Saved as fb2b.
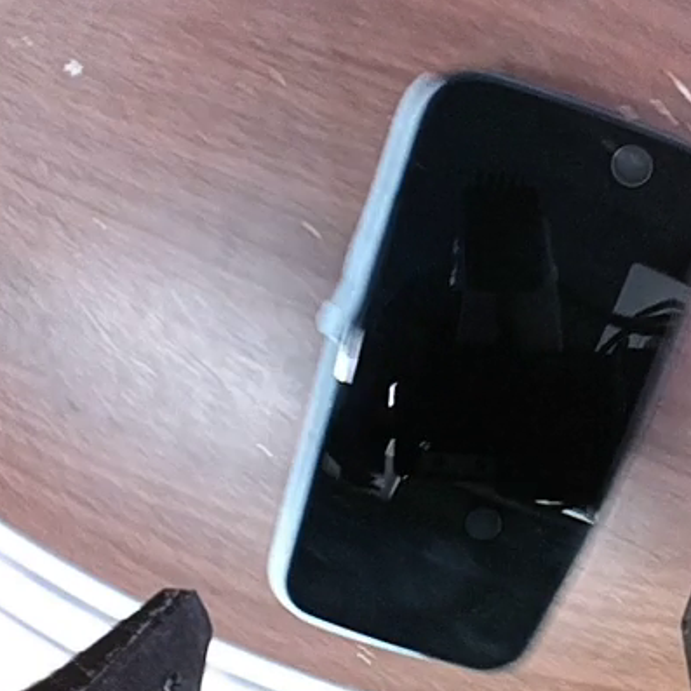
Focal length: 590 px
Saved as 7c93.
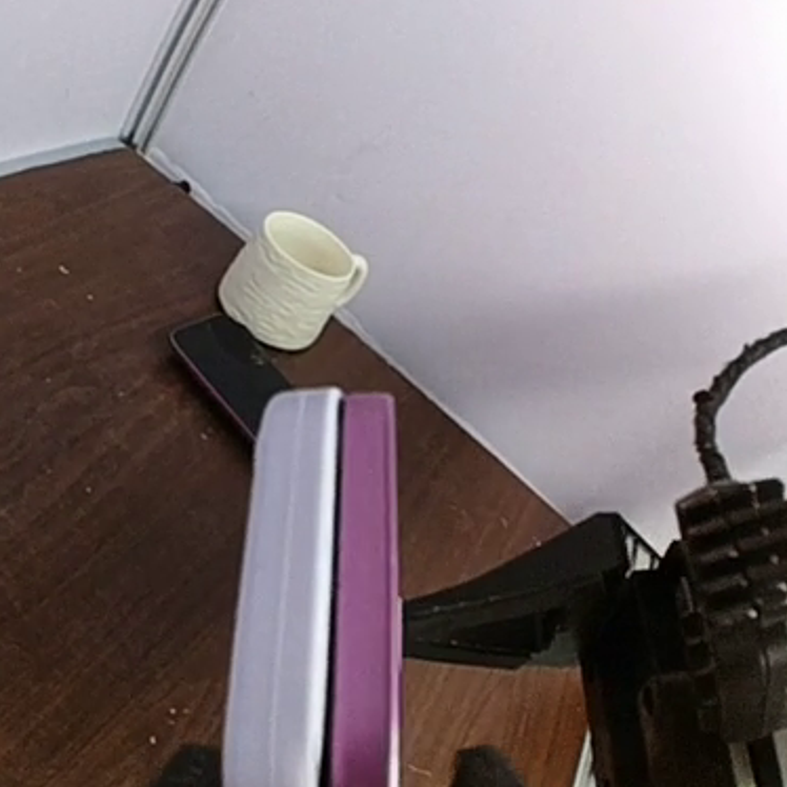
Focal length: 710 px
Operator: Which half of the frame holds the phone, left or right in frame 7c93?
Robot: left
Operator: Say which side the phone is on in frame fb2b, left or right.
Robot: right
